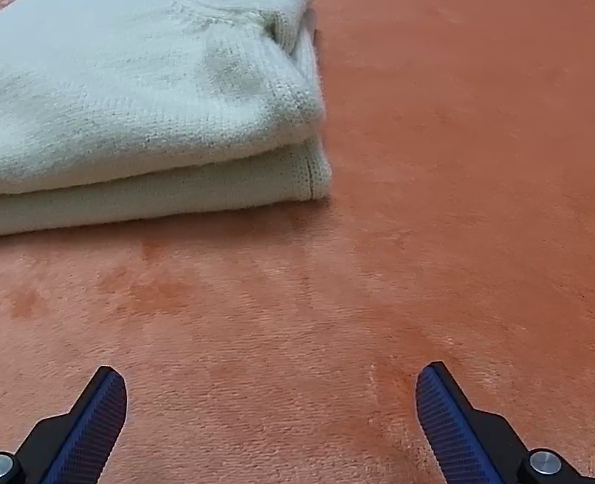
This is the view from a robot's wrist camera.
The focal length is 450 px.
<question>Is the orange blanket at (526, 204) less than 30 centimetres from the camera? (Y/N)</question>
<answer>Y</answer>
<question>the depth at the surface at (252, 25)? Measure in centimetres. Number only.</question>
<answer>19.5</answer>
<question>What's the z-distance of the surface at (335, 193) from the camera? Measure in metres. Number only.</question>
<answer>0.208</answer>
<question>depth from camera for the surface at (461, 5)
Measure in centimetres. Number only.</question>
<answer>39.5</answer>
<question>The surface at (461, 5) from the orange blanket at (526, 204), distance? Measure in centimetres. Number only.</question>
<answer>30.1</answer>
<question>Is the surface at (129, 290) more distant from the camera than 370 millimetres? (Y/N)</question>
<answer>N</answer>
